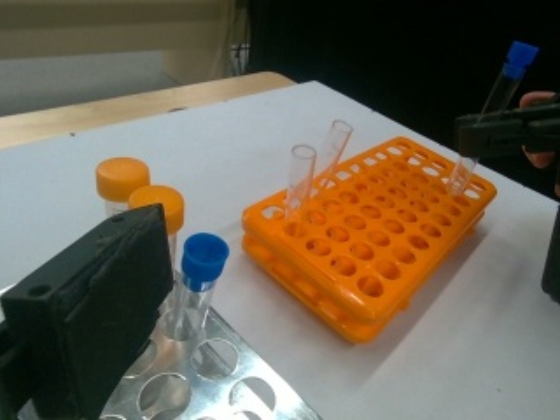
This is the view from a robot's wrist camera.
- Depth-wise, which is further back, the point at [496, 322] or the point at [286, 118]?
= point at [286, 118]
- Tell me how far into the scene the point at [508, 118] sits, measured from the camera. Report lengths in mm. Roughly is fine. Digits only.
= 247
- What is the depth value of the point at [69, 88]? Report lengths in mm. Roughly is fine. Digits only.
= 1879
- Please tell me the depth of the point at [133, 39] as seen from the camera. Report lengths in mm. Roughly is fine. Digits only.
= 1592
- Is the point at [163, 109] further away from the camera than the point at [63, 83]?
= no
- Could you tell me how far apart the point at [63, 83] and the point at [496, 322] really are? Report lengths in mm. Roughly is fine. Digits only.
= 2121
